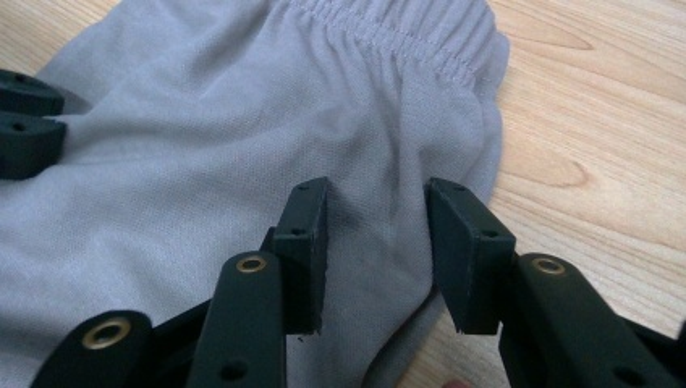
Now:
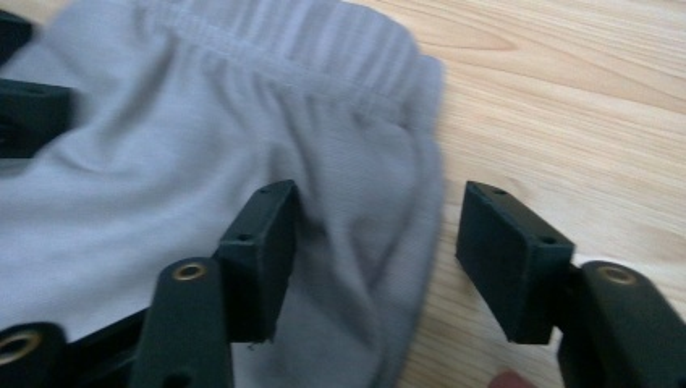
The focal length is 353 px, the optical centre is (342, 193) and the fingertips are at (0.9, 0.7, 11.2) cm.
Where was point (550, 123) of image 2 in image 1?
[619, 119]
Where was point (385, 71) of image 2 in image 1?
[465, 40]
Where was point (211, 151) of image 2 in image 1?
[296, 95]
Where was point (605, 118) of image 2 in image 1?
[676, 122]
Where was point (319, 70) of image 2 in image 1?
[404, 32]
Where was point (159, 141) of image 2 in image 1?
[247, 81]
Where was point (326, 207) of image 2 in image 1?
[402, 150]
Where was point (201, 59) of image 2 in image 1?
[293, 16]
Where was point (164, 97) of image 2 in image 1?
[254, 44]
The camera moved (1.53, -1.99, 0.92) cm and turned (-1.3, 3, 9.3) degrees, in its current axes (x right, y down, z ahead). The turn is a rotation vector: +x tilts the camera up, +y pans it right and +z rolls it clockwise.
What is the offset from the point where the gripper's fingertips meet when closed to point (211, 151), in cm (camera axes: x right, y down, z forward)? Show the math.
Same point in image 1: (296, 95)
Lens distortion: small
With the camera's turn undone = (296, 95) rotated by (1.3, -3, -9.3) degrees = (261, 96)
Disparity in y = 96 − 151 = -55 px
Pixels from centre = 96 − 193 = -97 px
Depth = (focal length × move down − pixels from centre × move ahead) / disparity = (353 × (-1.99) − (-97) × 0.92) / (-55) = (-702.47 − (-89.24)) / (-55) = -613.23 / (-55) = 11.1 cm
Right of the camera = (x − centre x) × depth / focal length = (211 − 342) × 11.1 / 353 = -4.1 cm
Down from the camera = (y − centre y) × depth / focal length = (151 − 193) × 11.1 / 353 = -1.3 cm
Offset = (right, down, depth) − fingertips = (-4.1, -1.3, 11.1) − (0.9, 0.7, 11.2) = (-5.0, -2.0, -0.1) cm
If I closed now, would that point be between the fingertips? no
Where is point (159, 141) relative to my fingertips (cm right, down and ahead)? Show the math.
Same point in image 1: (247, 81)
Lens distortion: small
With the camera's turn undone = (247, 81) rotated by (1.3, -3, -9.3) degrees = (208, 89)
Disparity in y = 89 − 141 = -52 px
Pixels from centre = 89 − 193 = -104 px
Depth = (focal length × move down − pixels from centre × move ahead) / disparity = (353 × (-1.99) − (-104) × 0.92) / (-52) = (-702.47 − (-95.68)) / (-52) = -606.79 / (-52) = 11.7 cm
Right of the camera = (x − centre x) × depth / focal length = (159 − 342) × 11.7 / 353 = -6.1 cm
Down from the camera = (y − centre y) × depth / focal length = (141 − 193) × 11.7 / 353 = -1.7 cm
Offset = (right, down, depth) − fingertips = (-6.1, -1.7, 11.7) − (0.9, 0.7, 11.2) = (-7.0, -2.4, 0.5) cm
If I closed now, would that point be between the fingertips? no
